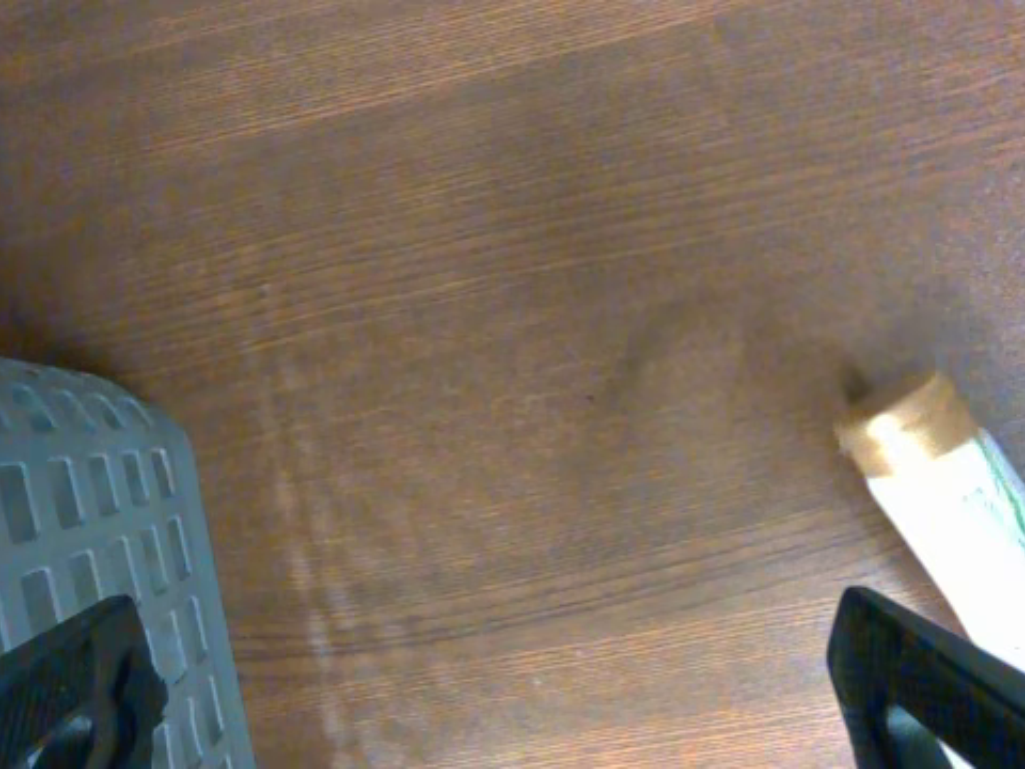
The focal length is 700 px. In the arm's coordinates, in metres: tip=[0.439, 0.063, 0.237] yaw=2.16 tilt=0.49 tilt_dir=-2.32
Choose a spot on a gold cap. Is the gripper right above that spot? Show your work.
Gold cap: pixel (910, 424)
Where the gripper would land: (556, 467)
Gap right in the image ~ 0.150 m
Gap up in the image ~ 0.023 m
Image right, in the arm's axes = (cos(yaw), sin(yaw)) = (cos(2.16), sin(2.16)) = (-0.556, 0.831)
Image up, in the arm's axes = (-sin(yaw), cos(yaw)) = (-0.831, -0.556)
Move = gap right * image right + gap up * image up = 0.150 * (-0.556, 0.831) + 0.023 * (-0.831, -0.556) = (-0.103, 0.112) m
New position = tip + move = (0.439, 0.063) + (-0.103, 0.112) = (0.336, 0.175) m
Length of the move = sqrt((-0.103)**2 + 0.112**2) = 0.152 m
Lined up (within 0.02 m)? 0.152 >= 0.02, so no
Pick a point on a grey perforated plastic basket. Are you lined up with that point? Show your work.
Grey perforated plastic basket: pixel (5, 500)
Where the gripper would land: (556, 467)
Gap right in the image ~ -0.165 m
Gap up in the image ~ 0.000 m
Image right, in the arm's axes = (cos(yaw), sin(yaw)) = (cos(2.16), sin(2.16)) = (-0.556, 0.831)
Image up, in the arm's axes = (-sin(yaw), cos(yaw)) = (-0.831, -0.556)
Move = gap right * image right + gap up * image up = -0.165 * (-0.556, 0.831) + 0.000 * (-0.831, -0.556) = (0.092, -0.137) m
New position = tip + move = (0.439, 0.063) + (0.092, -0.137) = (0.531, -0.074) m
Length of the move = sqrt(0.092**2 + (-0.137)**2) = 0.165 m
Lined up (within 0.02 m)? 0.165 >= 0.02, so no
